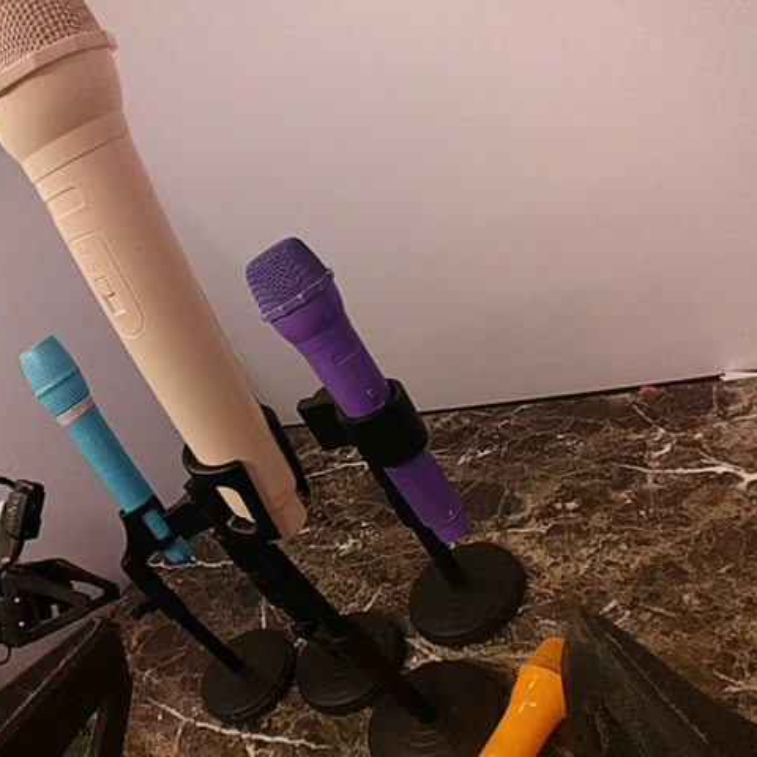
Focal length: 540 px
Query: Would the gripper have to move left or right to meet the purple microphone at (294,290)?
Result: Left.
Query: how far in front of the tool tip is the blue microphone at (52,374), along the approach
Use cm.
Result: 28.6 cm.
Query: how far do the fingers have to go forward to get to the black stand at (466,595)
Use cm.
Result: 25.0 cm.
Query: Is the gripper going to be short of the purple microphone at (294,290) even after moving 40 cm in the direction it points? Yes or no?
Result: No.
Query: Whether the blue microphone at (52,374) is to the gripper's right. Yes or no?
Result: No.
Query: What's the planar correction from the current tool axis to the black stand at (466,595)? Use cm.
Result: Right by 10.3 cm, down by 26.7 cm.
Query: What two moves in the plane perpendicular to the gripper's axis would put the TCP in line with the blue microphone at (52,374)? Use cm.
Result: Left by 23.3 cm, down by 7.4 cm.
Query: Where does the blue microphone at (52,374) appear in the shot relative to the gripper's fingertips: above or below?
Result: Above.
